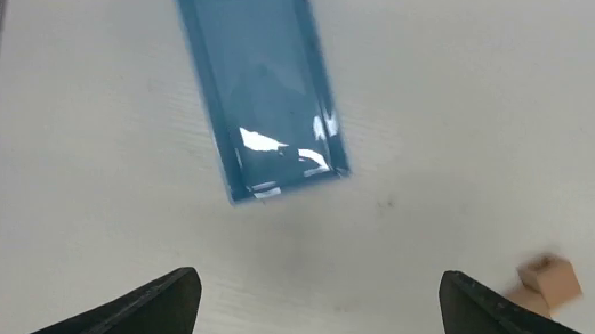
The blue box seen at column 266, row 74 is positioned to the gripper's left.
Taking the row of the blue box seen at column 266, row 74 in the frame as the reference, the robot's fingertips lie below it.
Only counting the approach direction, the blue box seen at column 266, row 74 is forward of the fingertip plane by 21.1 cm.
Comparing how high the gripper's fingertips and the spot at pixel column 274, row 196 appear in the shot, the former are lower.
